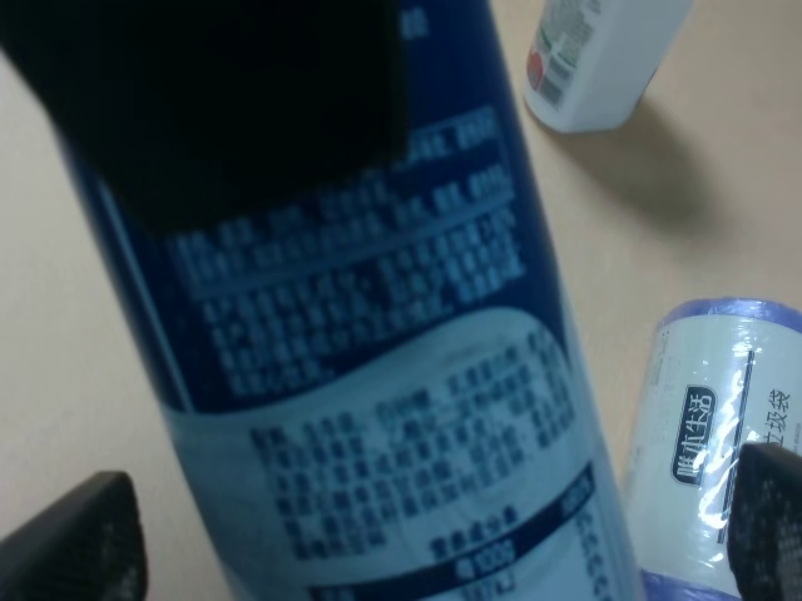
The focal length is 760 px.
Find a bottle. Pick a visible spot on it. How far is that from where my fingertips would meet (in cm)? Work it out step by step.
Where the fingertips would meet: pixel (419, 491), depth ~ 12.0 cm
Bottle: pixel (597, 50), depth ~ 32.4 cm
Ahead = object depth - fingertip depth = 32.4 - 12.0 = 20.4 cm
Right of the fingertips ~ 7.9 cm
Down from the fingertips ~ -13.6 cm
Distance = sqrt(ahead**2 + right**2 + down**2) = sqrt(20.4**2 + 7.9**2 + (-13.6)**2) = 25.8 cm
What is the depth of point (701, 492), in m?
0.25
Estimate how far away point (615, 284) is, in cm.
35.5
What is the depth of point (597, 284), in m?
0.35
